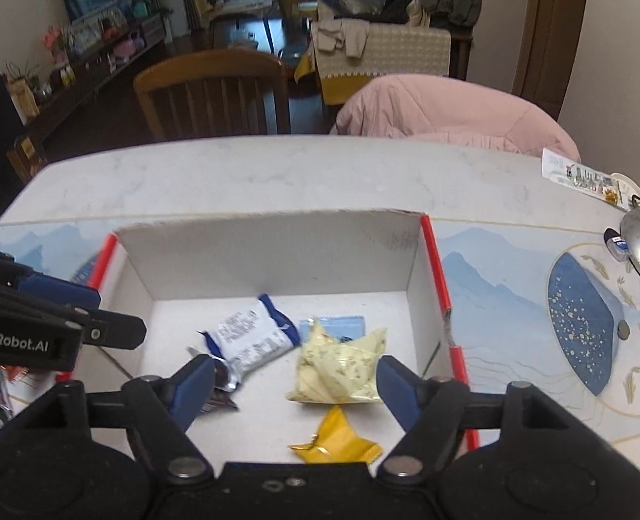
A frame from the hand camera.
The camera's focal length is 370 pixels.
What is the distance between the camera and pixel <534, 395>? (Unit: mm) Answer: It's 78 mm away.
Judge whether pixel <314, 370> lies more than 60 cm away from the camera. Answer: No
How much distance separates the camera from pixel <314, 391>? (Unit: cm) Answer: 26.7 cm from the camera.
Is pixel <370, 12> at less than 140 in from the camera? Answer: Yes
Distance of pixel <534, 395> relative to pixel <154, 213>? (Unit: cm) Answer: It comes to 49.3 cm.
